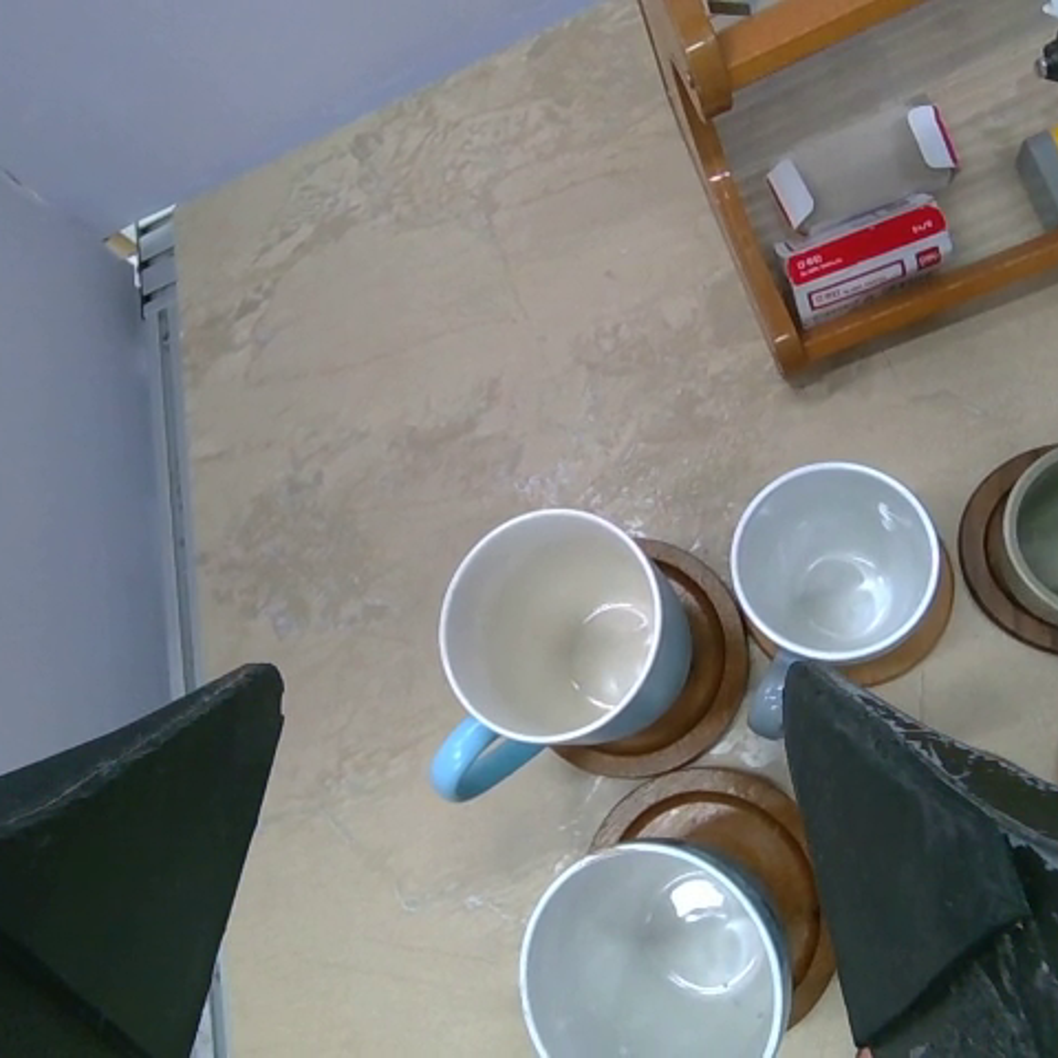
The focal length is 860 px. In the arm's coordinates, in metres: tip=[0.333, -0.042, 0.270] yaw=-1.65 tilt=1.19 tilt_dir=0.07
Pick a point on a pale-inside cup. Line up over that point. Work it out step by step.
Pale-inside cup: pixel (651, 957)
Spot straight below the gripper: (745, 769)
Error right in the image: about -0.039 m
Error up in the image: about -0.074 m
Image right, in the arm's axes = (cos(yaw), sin(yaw)) = (cos(-1.65), sin(-1.65)) = (-0.079, -0.997)
Image up, in the arm's axes = (-sin(yaw), cos(yaw)) = (0.997, -0.079)
Move = error right * image right + error up * image up = -0.039 * (-0.079, -0.997) + (-0.074) * (0.997, -0.079) = (-0.071, 0.045) m
Target = tip + move = (0.333, -0.042) + (-0.071, 0.045) = (0.262, 0.003) m
Length of the move = sqrt((-0.071)^2 + 0.045^2) = 0.084 m
Lined up to begin with (within 0.02 m)? 0.084 >= 0.02, so no
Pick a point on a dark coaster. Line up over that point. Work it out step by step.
Dark coaster: pixel (702, 715)
Spot straight below the gripper: (745, 769)
Error right in the image: about -0.017 m
Error up in the image: about 0.023 m
Image right, in the arm's axes = (cos(yaw), sin(yaw)) = (cos(-1.65), sin(-1.65)) = (-0.079, -0.997)
Image up, in the arm's axes = (-sin(yaw), cos(yaw)) = (0.997, -0.079)
Move = error right * image right + error up * image up = -0.017 * (-0.079, -0.997) + 0.023 * (0.997, -0.079) = (0.024, 0.015) m
Target = tip + move = (0.333, -0.042) + (0.024, 0.015) = (0.357, -0.027) m
Length of the move = sqrt(0.024^2 + 0.015^2) = 0.028 m
Lined up to begin with (within 0.02 m)? 0.028 >= 0.02, so no
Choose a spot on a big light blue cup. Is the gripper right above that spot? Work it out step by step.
Big light blue cup: pixel (563, 629)
Spot straight below the gripper: (745, 769)
Error right in the image: about -0.073 m
Error up in the image: about 0.060 m
Image right, in the arm's axes = (cos(yaw), sin(yaw)) = (cos(-1.65), sin(-1.65)) = (-0.079, -0.997)
Image up, in the arm's axes = (-sin(yaw), cos(yaw)) = (0.997, -0.079)
Move = error right * image right + error up * image up = -0.073 * (-0.079, -0.997) + 0.060 * (0.997, -0.079) = (0.066, 0.068) m
Target = tip + move = (0.333, -0.042) + (0.066, 0.068) = (0.399, 0.026) m
Length of the move = sqrt(0.066^2 + 0.068^2) = 0.095 m
Lined up (within 0.02 m)? 0.095 >= 0.02, so no
